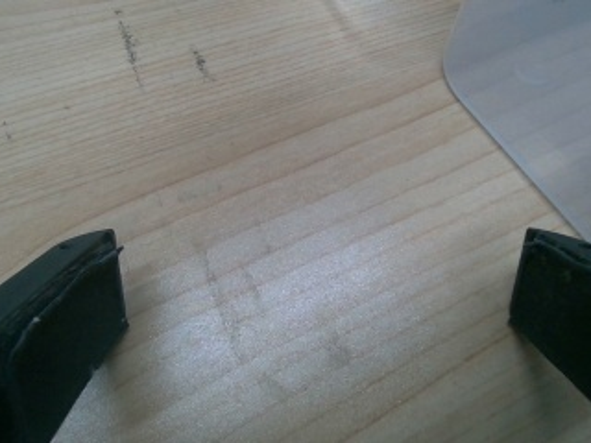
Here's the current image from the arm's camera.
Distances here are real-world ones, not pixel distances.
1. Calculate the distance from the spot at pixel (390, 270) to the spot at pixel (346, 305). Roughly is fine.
15 mm
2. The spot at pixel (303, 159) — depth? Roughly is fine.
118 mm
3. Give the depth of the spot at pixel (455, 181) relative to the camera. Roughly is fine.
117 mm
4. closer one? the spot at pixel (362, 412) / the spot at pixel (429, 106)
the spot at pixel (362, 412)
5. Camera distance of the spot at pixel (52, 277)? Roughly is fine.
63 mm
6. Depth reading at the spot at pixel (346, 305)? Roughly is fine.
99 mm
